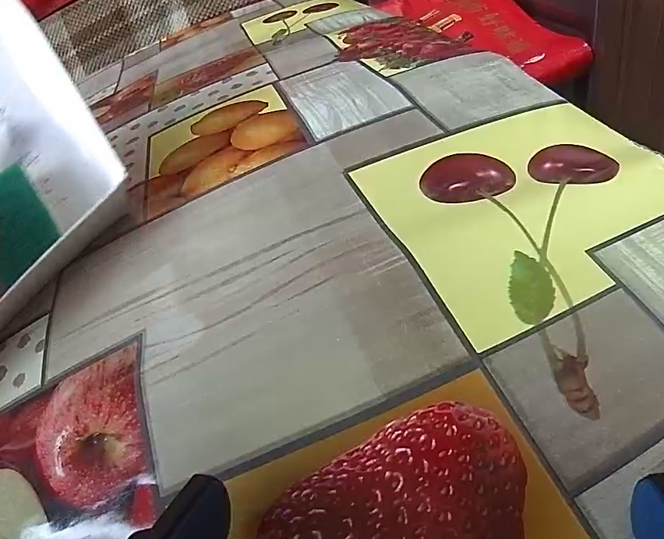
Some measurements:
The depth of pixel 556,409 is 11.4 centimeters.
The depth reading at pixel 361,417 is 12.8 centimeters.
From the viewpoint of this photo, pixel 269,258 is 18.9 centimeters away.
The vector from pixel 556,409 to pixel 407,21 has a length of 37.6 centimeters.
